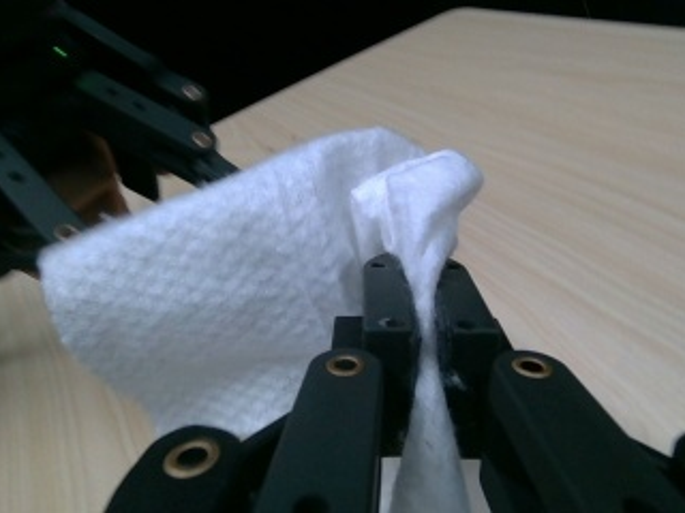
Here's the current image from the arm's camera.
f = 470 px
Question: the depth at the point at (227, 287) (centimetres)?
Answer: approximately 9.6 centimetres

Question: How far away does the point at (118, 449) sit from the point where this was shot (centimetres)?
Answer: approximately 22.4 centimetres

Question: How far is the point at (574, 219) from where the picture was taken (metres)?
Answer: approximately 0.253 metres

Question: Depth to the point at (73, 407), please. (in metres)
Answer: approximately 0.252 metres

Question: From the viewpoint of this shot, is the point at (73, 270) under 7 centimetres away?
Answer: nope

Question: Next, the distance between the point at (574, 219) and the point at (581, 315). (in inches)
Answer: approximately 2.7 inches

